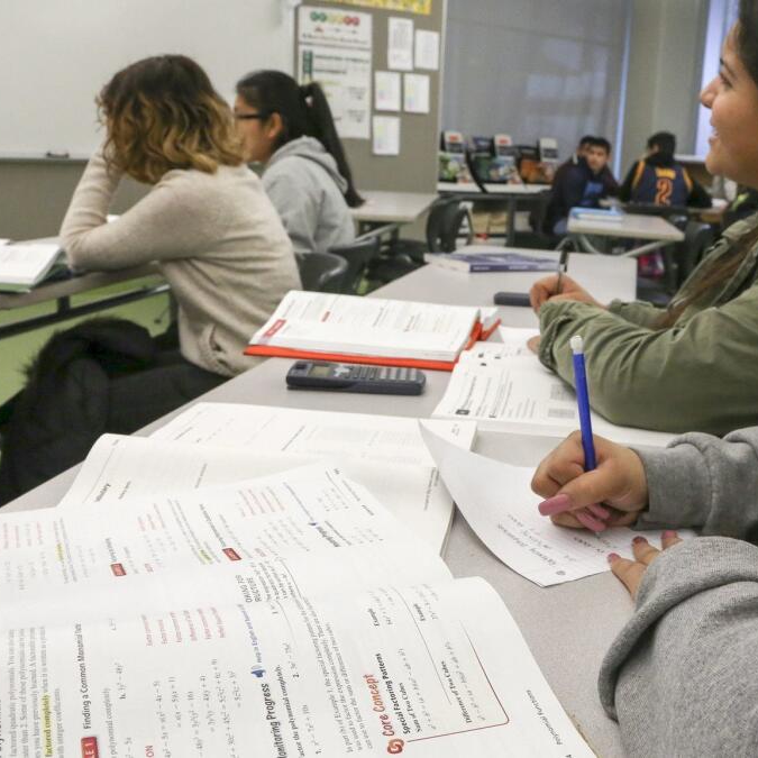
**The graphing calculator — how long is it?**
about 0.16 m

